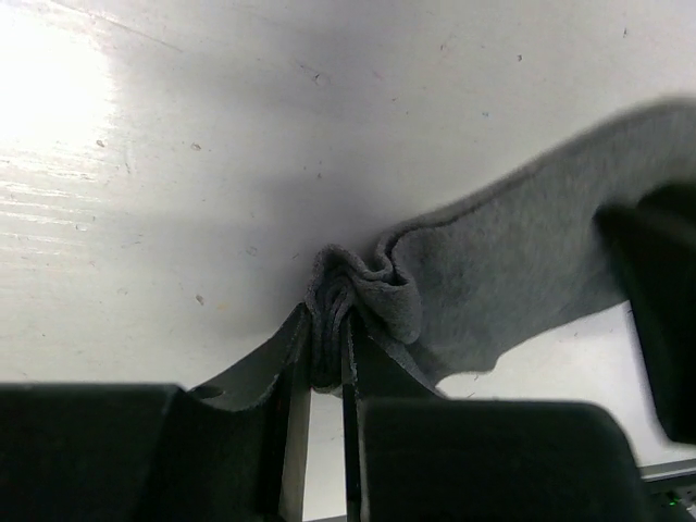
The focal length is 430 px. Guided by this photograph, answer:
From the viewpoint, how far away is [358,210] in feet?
0.44

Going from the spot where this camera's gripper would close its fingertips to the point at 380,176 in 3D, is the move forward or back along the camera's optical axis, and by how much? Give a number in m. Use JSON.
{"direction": "back", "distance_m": 0.019}

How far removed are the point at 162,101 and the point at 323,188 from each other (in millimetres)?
48

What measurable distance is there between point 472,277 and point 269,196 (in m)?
0.08

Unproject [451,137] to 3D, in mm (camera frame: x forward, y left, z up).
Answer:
(129, -32, 38)

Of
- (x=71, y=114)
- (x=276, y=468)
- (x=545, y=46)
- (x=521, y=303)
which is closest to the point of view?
(x=276, y=468)

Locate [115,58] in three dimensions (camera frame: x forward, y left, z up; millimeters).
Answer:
(94, 52, 46)

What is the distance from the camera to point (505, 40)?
116 millimetres

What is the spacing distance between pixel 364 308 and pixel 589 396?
196 millimetres

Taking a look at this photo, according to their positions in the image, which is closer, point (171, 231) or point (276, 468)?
point (276, 468)

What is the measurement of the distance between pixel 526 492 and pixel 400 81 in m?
0.11

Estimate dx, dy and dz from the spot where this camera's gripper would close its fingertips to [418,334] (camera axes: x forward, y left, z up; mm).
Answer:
(15, -34, -10)

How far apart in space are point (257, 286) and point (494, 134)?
0.297 ft

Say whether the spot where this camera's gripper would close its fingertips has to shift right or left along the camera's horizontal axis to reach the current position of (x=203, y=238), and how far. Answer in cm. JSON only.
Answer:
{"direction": "left", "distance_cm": 3.6}

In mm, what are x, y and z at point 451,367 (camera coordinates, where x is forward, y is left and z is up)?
(192, -48, -47)

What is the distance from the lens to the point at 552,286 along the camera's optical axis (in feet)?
0.58

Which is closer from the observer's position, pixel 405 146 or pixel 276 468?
pixel 276 468

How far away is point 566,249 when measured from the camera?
165 mm

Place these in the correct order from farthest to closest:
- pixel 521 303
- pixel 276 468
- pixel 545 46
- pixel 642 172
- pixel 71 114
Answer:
pixel 521 303
pixel 642 172
pixel 545 46
pixel 71 114
pixel 276 468

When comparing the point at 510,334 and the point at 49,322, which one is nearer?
the point at 49,322

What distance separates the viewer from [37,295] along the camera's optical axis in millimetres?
122

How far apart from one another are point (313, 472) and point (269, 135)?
0.18 meters

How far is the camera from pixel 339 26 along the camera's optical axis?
0.338 ft

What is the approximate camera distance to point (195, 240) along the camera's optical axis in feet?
0.41

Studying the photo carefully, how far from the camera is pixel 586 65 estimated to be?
0.420 feet

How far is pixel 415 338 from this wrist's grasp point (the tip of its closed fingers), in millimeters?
39

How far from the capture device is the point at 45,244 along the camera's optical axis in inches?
4.48
